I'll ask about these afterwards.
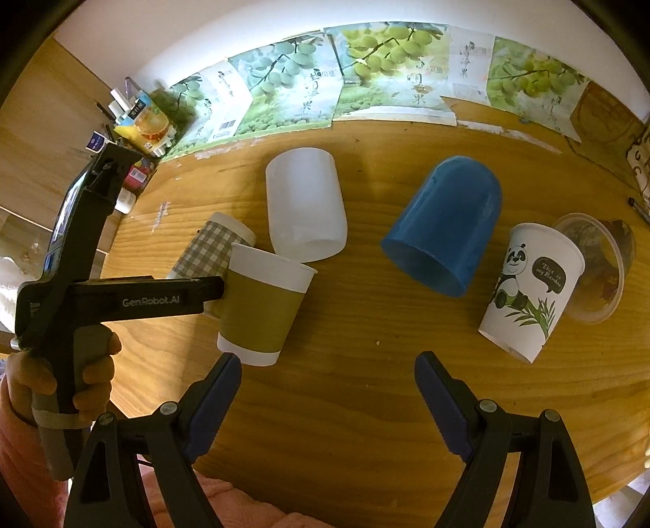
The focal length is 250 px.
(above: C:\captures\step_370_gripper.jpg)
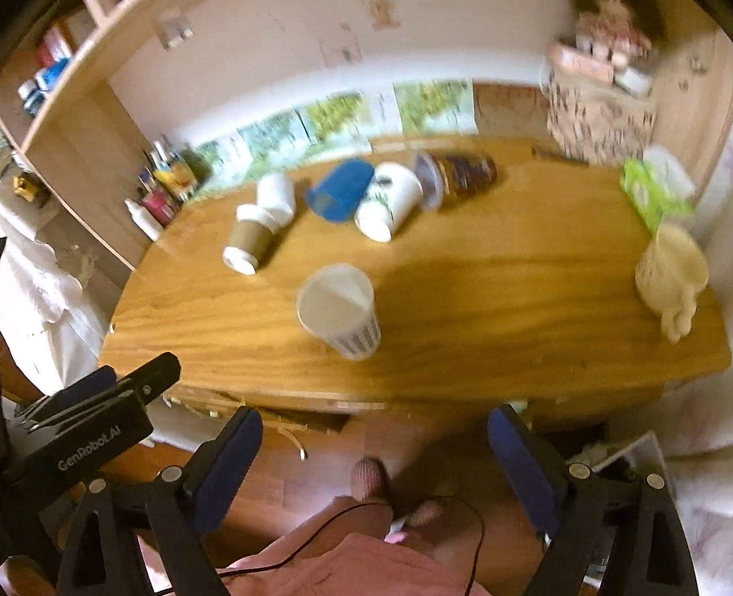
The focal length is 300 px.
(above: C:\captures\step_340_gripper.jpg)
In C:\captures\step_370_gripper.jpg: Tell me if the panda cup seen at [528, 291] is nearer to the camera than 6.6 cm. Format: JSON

{"result": false}

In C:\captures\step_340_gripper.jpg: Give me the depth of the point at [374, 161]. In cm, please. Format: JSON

{"result_cm": 51.6}

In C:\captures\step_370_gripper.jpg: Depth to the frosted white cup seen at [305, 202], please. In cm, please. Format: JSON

{"result_cm": 18.0}

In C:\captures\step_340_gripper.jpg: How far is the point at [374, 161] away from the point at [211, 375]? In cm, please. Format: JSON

{"result_cm": 44.2}

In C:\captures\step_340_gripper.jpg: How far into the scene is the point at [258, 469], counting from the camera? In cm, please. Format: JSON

{"result_cm": 96.6}

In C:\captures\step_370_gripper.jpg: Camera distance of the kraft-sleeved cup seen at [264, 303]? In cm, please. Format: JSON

{"result_cm": 16.7}

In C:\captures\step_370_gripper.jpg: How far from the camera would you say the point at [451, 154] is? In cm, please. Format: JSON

{"result_cm": 21.4}

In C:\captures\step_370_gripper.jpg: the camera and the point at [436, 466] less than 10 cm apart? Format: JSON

{"result": false}

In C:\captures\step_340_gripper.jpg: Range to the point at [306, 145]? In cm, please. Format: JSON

{"result_cm": 62.0}

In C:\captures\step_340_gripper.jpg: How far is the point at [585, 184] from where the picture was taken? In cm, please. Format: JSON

{"result_cm": 38.3}

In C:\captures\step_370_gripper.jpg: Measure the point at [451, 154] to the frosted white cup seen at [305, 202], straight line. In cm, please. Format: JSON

{"result_cm": 16.9}

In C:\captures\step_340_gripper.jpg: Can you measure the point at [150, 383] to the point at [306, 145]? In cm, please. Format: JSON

{"result_cm": 63.2}

